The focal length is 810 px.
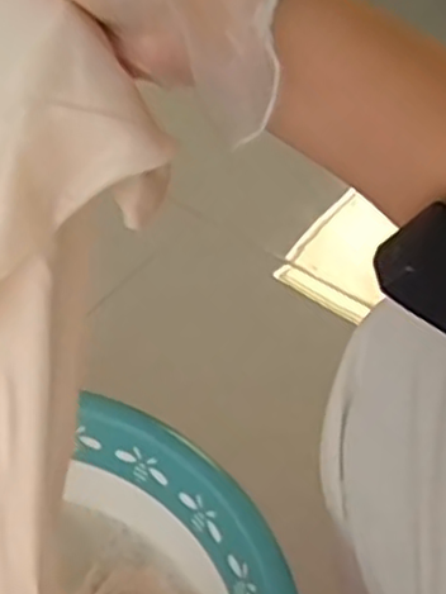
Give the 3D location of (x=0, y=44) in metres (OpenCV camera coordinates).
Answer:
(-0.075, -0.085, 0.278)

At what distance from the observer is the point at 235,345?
42.48 inches

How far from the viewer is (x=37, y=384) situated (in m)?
0.305

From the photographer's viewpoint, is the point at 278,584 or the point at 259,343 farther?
the point at 259,343

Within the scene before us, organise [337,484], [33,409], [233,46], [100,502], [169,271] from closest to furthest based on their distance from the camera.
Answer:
[233,46], [33,409], [337,484], [100,502], [169,271]

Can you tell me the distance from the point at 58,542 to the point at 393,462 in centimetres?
26.5

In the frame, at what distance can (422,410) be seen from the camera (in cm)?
48.8

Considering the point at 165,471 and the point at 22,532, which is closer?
the point at 22,532

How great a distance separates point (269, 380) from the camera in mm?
1083

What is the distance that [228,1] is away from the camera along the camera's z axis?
0.268 meters

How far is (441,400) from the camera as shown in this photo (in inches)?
18.73

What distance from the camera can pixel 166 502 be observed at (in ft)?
1.891

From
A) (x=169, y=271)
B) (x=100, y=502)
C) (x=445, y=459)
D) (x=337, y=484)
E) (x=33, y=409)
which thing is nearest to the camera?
(x=33, y=409)

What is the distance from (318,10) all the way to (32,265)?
13.2 centimetres

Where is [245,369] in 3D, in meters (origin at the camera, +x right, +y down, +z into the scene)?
(0.029, 0.098, 1.090)

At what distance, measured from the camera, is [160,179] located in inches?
12.33

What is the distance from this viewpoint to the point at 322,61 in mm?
285

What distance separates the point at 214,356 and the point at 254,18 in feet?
2.740

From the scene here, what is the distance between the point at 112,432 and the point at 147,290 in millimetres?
510

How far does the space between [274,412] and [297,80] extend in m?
0.836

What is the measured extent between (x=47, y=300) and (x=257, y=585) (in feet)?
0.978

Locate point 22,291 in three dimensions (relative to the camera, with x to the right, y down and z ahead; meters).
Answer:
(-0.073, -0.002, 0.294)

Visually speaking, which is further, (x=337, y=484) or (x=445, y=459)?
(x=337, y=484)
